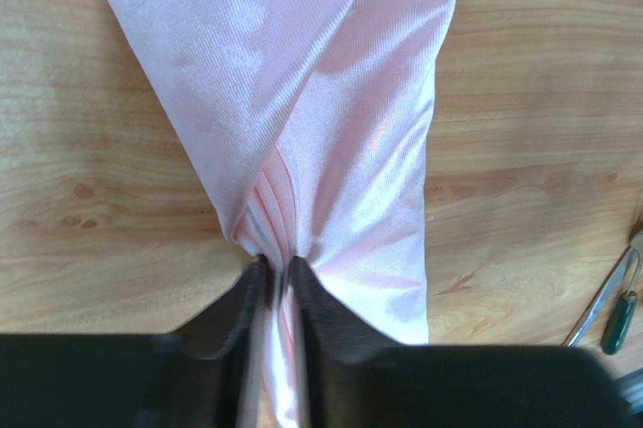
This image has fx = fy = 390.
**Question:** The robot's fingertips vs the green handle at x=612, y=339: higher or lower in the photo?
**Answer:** higher

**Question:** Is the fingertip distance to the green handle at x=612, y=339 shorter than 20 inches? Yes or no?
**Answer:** yes

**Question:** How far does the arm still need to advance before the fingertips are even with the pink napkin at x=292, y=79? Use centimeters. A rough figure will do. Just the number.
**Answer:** 3

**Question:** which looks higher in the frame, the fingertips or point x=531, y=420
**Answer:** the fingertips

